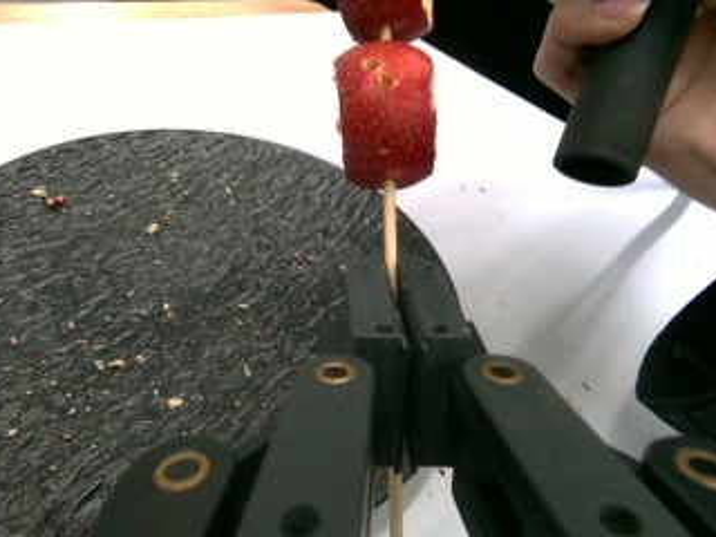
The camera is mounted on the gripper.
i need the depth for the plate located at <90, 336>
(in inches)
6.6 inches from the camera.
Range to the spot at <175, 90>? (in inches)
Looks like 12.8 inches.
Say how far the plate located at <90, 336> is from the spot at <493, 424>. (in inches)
About 6.0 inches apart.
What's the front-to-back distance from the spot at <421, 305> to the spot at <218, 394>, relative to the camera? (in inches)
Estimated 3.1 inches.
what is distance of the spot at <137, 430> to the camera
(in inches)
5.8 inches.
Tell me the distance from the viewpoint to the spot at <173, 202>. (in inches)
The camera is 8.9 inches from the spot at <173, 202>.
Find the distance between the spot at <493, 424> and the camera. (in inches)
Maybe 2.4 inches.
